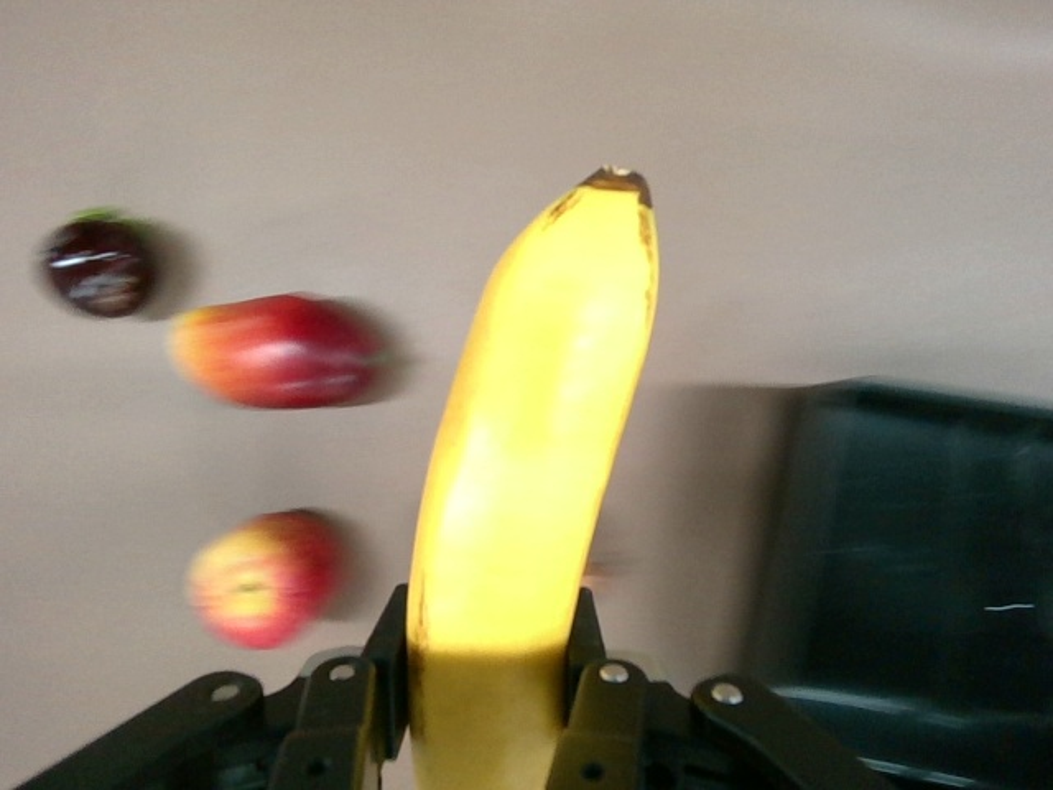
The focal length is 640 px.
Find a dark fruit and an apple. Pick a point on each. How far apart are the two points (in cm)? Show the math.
Dark fruit: pixel (99, 264), depth ≈ 35.7 cm
Apple: pixel (264, 576), depth ≈ 34.6 cm
Offset across the image ≈ 19.9 cm
Depth offset = 35.7 - 34.6 = 1.1 cm
Total distance = √(offset across the image² + depth offset²) = √(19.9² + 1.1²) = 19.9 cm
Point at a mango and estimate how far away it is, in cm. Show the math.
Pixel: (277, 349)
Edge pixels: (171, 352), (380, 352)
Apparent size = 380 - 171 = 209 px
Actual size ≈ 12.1 cm
Distance = focal length · actual size / apparent size = 640 · 12.1 / 209 = 37.1 cm
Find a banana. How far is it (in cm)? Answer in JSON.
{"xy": [535, 478], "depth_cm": 12.1}
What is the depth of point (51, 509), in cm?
42.5
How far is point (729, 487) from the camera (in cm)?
37.5
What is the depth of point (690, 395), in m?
0.37
